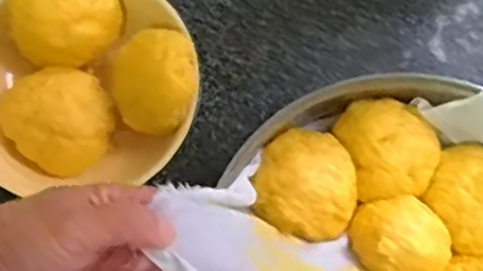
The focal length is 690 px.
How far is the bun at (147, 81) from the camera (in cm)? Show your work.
Edge pixels: (153, 27), (153, 135)
Real size ≈ 9.3 cm
Apparent size = 135 - 27 = 108 px
Depth = focal length × real size / apparent size = 690 × 9.3 / 108 = 59.4 cm
